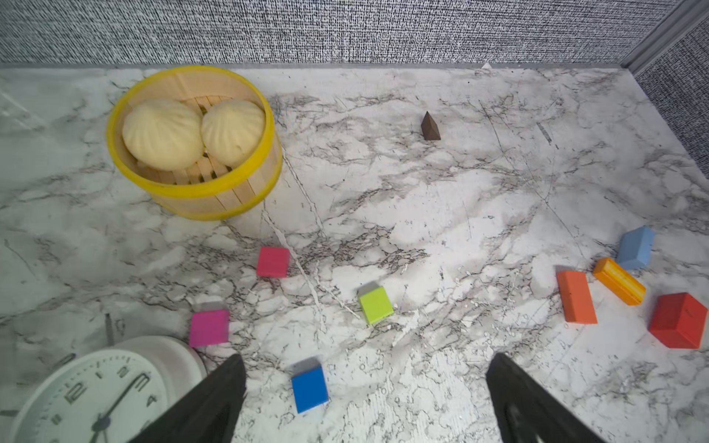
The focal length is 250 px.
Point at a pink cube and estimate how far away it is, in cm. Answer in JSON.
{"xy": [272, 262], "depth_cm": 27.5}
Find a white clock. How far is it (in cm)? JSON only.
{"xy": [96, 395], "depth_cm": 19.2}
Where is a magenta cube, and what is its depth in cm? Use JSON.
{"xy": [209, 328], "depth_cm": 24.5}
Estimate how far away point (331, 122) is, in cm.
37.5
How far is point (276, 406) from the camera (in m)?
0.242
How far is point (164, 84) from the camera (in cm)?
28.9
